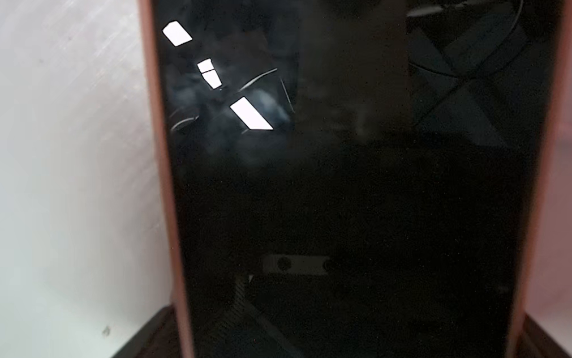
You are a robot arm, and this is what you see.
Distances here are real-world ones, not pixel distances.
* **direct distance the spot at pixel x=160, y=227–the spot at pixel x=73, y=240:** 2.2 cm
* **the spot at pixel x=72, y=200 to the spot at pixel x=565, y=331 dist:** 12.8 cm
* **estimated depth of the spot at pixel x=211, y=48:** 7.0 cm
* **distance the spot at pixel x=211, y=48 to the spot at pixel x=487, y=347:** 8.2 cm
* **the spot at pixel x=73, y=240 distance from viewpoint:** 10.3 cm
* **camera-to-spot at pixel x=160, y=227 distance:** 9.8 cm
